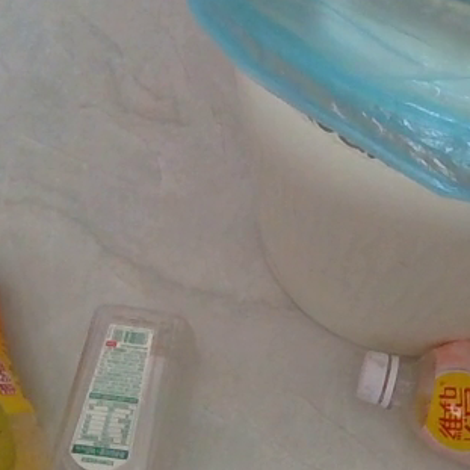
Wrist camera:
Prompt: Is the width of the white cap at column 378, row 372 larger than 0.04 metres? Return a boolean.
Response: False

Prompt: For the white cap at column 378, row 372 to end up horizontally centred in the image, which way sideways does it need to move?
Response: Left

